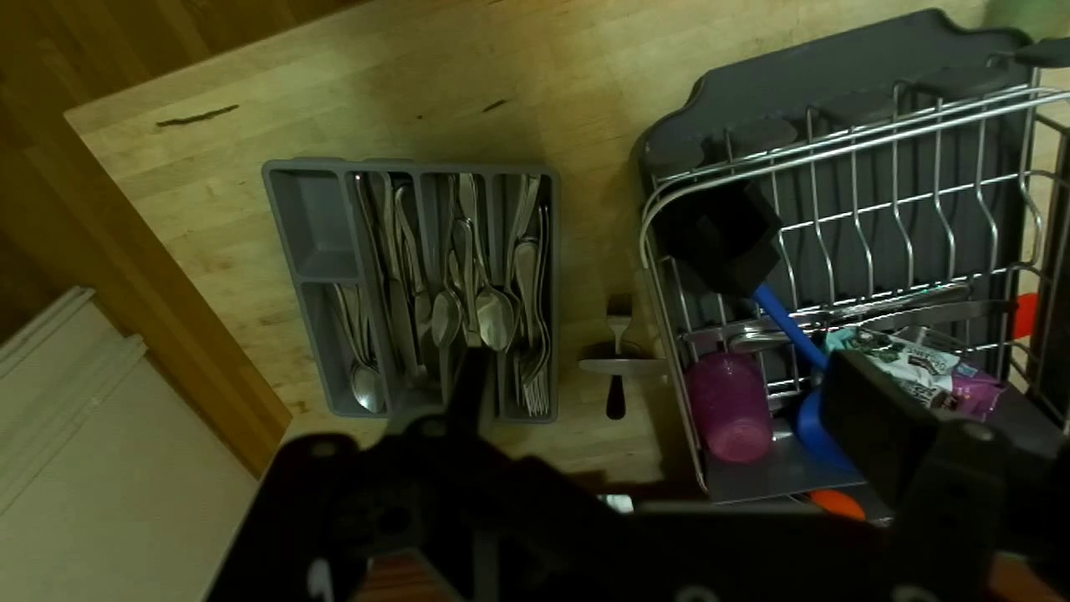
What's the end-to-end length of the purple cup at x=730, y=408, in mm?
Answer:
101 millimeters.
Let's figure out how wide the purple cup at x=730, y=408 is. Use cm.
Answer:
6.6 centimeters.
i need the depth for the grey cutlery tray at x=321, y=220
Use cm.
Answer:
59.6 centimeters.
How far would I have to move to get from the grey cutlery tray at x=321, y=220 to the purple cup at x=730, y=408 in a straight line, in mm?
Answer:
422 millimeters.
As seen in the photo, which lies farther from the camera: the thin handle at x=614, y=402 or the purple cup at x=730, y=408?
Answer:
The thin handle.
